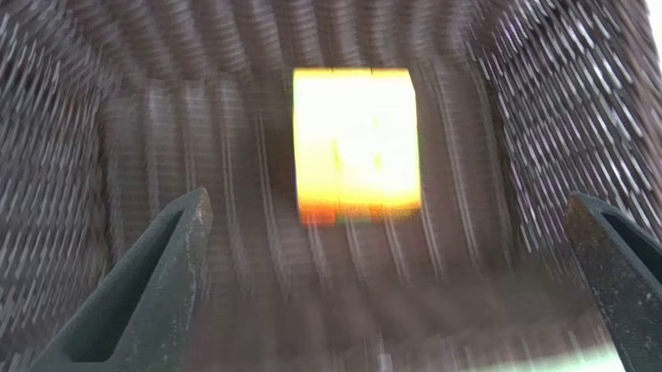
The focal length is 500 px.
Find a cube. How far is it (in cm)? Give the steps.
Location: (356, 143)
Endpoints: (294, 147), (418, 139)
Apparent size = sqrt((418 - 294)^2 + (147 - 139)^2) = 124 px
Actual size ≈ 6.0 cm
Depth = focal length * actual size / apparent size = 500 * 6.0 / 124 = 24.2 cm
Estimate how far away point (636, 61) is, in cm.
21.5
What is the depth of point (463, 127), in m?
0.31
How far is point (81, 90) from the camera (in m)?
0.28
